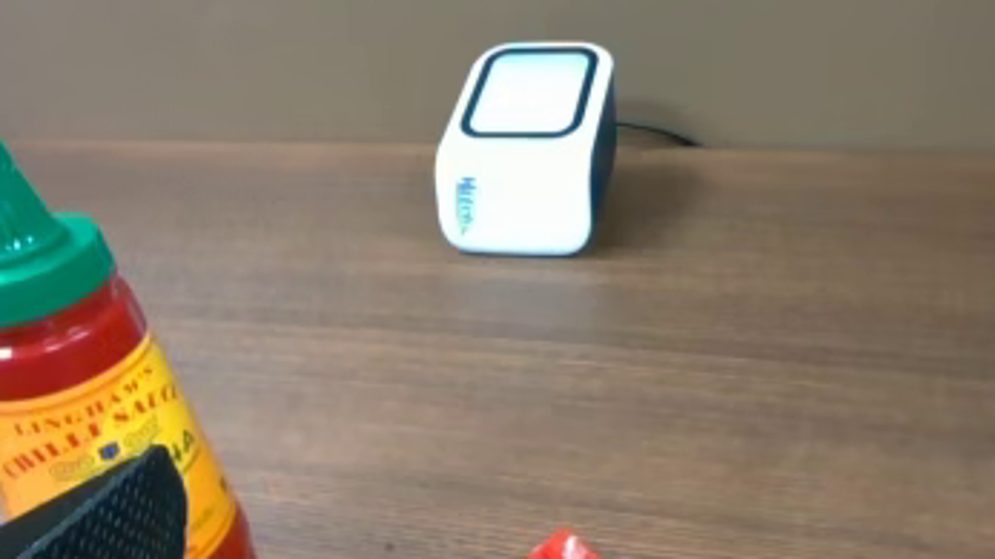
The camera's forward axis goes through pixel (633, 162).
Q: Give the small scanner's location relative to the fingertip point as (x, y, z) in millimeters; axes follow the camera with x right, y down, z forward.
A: (-57, -50, 427)
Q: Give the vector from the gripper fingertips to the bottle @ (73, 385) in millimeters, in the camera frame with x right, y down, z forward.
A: (-146, 23, 145)
